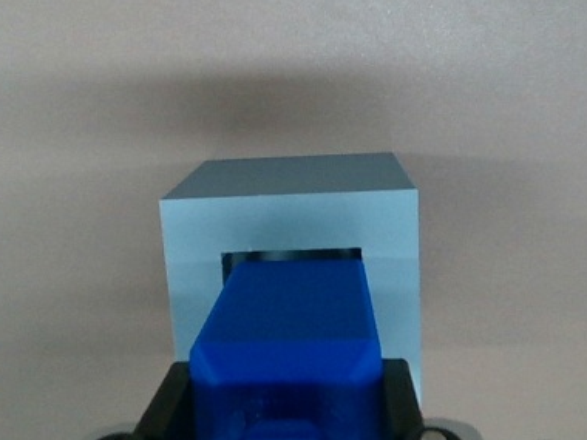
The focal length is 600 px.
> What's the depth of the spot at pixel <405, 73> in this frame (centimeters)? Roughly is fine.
Roughly 27 cm.
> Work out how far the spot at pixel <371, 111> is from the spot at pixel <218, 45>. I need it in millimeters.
Around 77 mm, point to point.
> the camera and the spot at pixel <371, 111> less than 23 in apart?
yep
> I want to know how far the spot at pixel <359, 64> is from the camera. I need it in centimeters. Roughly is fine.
About 27 cm.
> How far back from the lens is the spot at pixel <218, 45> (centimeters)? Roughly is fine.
Somewhere near 27 cm.
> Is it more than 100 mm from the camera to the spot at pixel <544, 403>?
yep
